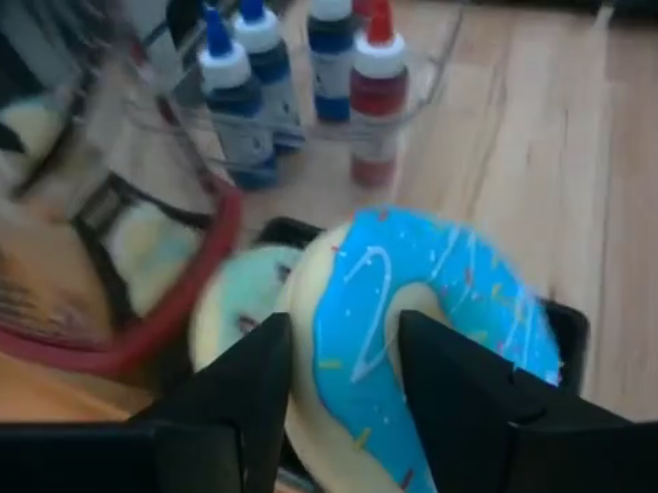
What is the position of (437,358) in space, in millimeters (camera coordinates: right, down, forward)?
(20, 21, 82)

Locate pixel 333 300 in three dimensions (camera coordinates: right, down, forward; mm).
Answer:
(1, 12, 98)

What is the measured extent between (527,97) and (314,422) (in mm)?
352

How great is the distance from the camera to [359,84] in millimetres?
258

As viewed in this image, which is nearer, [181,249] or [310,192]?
[181,249]

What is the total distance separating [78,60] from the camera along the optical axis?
12.9 centimetres

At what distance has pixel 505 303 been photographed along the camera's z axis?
121 millimetres

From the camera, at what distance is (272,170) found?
318 millimetres

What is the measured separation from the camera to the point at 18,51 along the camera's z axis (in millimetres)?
114

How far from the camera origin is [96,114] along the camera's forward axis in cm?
14.0

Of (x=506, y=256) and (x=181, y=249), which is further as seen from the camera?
(x=506, y=256)

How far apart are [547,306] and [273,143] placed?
19.9 centimetres

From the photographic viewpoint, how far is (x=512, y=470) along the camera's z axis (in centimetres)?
6.0

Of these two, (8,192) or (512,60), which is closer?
(8,192)

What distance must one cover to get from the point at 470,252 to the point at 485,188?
202mm

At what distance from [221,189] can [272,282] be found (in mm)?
64

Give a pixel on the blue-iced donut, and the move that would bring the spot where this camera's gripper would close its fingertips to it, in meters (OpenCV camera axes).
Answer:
(350, 326), offset (0.000, -0.003, -0.013)

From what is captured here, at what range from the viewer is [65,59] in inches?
4.91
